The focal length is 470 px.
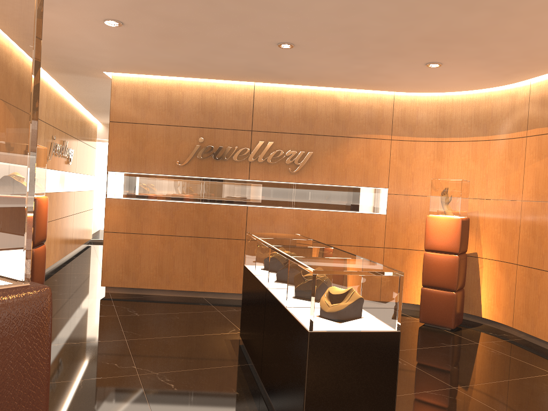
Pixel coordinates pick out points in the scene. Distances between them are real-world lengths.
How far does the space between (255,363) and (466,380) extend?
202 centimetres

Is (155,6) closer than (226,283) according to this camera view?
Yes

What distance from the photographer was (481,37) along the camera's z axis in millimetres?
4623

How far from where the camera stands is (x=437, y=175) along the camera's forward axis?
7.15m

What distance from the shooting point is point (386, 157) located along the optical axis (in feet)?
23.9

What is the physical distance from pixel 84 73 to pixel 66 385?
16.2 feet

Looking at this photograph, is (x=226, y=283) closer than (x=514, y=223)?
No

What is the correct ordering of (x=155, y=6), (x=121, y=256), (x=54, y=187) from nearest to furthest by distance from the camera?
(x=155, y=6) → (x=121, y=256) → (x=54, y=187)

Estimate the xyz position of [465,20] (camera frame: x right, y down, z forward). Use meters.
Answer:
(1.70, -1.65, 4.22)

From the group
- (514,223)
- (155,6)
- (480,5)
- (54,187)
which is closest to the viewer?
(480,5)

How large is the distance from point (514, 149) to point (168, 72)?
4892mm

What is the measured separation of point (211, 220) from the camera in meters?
7.23

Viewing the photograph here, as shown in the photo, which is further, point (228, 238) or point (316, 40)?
point (228, 238)

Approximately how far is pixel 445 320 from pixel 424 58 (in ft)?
11.0

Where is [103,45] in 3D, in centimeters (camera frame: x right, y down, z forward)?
(-204, -191, 568)

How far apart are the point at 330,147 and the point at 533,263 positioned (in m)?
3.16

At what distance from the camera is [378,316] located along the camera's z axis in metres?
2.96

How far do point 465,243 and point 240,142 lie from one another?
3511 mm

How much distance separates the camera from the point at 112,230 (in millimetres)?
7186

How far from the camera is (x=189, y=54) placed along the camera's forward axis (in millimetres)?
5847

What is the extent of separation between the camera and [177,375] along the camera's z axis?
4.23 meters

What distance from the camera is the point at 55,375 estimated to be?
4059mm

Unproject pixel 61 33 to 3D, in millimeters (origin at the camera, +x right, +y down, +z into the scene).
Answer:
(-2379, -1923, 5320)
